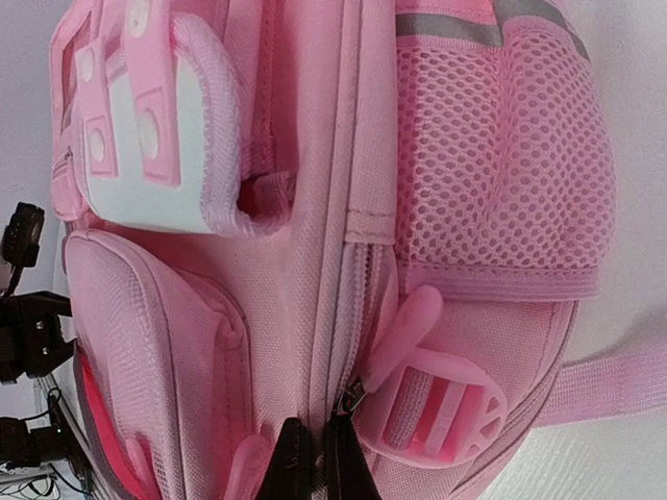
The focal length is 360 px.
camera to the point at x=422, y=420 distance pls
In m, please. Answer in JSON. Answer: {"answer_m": 0.087}
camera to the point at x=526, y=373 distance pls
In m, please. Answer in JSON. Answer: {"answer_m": 0.098}
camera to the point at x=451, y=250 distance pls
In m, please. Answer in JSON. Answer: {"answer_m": 0.095}
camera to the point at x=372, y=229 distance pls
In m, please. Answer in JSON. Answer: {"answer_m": 0.085}
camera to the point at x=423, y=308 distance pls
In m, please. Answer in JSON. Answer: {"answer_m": 0.089}
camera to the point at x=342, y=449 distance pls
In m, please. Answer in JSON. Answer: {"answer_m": 0.073}
